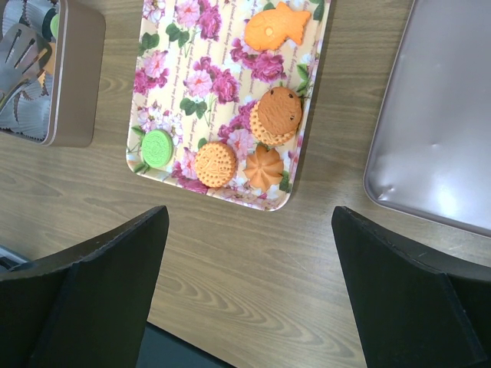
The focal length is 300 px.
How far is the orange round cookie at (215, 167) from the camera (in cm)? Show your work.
Physical span ≈ 4.6 cm
Edge pixels: (215, 142), (215, 187)
Span in the image = 187 − 142 = 45 px
Distance = focal length × physical span / span in the image = 300 × 4.6 / 45 = 30.7 cm
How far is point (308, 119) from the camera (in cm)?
28.0
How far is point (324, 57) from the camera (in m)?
0.269
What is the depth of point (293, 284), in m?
0.301
